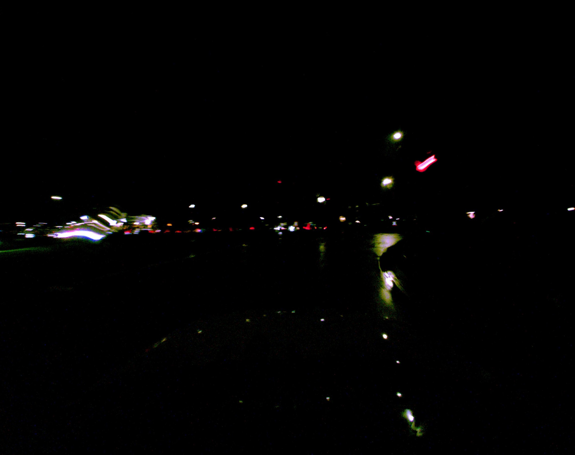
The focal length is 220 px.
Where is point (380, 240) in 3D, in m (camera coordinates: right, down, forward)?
(7.51, 1.16, 18.12)

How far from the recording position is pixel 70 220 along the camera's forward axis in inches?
1383

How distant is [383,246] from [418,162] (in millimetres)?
10307

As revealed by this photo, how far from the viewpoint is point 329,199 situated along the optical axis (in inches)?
1788

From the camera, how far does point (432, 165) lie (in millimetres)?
4818

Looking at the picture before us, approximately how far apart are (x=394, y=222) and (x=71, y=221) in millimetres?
58755

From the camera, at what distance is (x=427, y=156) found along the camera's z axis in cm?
496

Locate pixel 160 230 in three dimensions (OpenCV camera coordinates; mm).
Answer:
(-38993, 1268, 64234)

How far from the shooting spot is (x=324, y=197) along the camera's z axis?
1794 inches

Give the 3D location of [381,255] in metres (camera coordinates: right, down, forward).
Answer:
(4.16, 1.35, 10.02)

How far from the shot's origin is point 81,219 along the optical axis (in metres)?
36.0

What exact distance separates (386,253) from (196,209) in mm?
24131

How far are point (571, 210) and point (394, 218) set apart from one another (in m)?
39.9

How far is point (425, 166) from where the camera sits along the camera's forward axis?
16.3 feet

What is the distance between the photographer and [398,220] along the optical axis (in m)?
45.3

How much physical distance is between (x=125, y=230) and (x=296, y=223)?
1857 inches

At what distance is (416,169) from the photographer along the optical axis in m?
5.10
